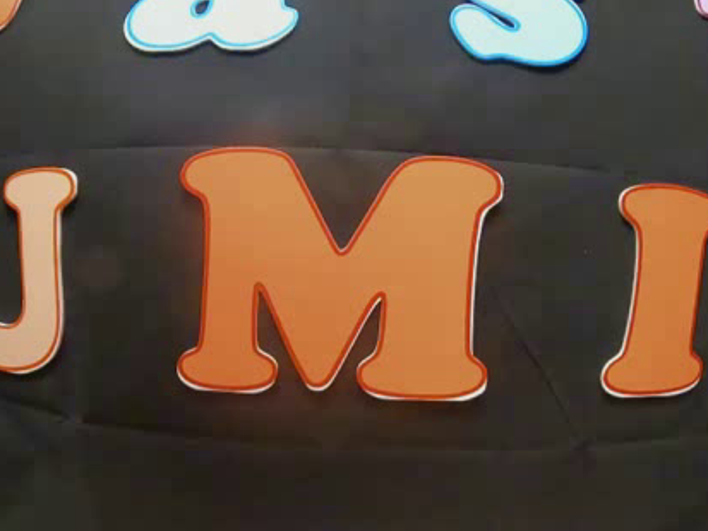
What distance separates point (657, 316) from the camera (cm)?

65.5 cm

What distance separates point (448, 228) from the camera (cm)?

64.8 cm

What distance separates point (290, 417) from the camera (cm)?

65.7 cm

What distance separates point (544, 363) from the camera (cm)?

65.6 cm

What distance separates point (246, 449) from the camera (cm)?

66.5 cm

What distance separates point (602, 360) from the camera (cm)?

65.6 cm

